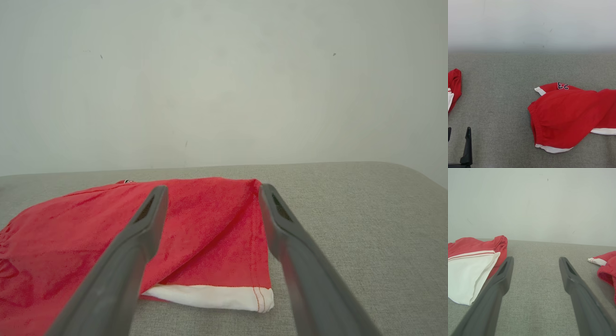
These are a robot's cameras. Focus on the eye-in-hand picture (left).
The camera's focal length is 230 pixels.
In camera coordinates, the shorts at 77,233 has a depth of 21.6 centimeters.
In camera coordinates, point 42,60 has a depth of 58.8 centimeters.
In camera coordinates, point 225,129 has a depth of 63.2 centimeters.
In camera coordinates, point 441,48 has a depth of 51.5 centimeters.
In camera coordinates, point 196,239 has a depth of 23.0 centimeters.
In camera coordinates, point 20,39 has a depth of 56.9 centimeters.
